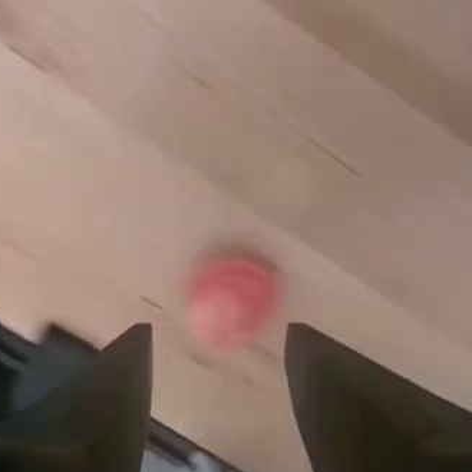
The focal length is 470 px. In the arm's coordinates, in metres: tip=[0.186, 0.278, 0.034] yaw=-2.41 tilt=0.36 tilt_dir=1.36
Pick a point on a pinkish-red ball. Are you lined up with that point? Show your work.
Pinkish-red ball: pixel (233, 300)
Where the gripper would land: (262, 233)
Gap right in the picture ≈ -0.005 m
Gap up in the picture ≈ -0.018 m
Picture right, in the arm's axes = (cos(yaw), sin(yaw)) = (cos(-2.41), sin(-2.41)) = (-0.744, -0.668)
Picture up, in the arm's axes = (-sin(yaw), cos(yaw)) = (0.668, -0.744)
Move = gap right * picture right + gap up * picture up = -0.005 * (-0.744, -0.668) + (-0.018) * (0.668, -0.744) = (-0.008, 0.017) m
Goal = tip + move = (0.186, 0.278) + (-0.008, 0.017) = (0.178, 0.295) m
Distance to move = sqrt((-0.008)^2 + 0.017^2) = 0.019 m
Lined up (within 0.02 m)? 0.019 < 0.02, so yes
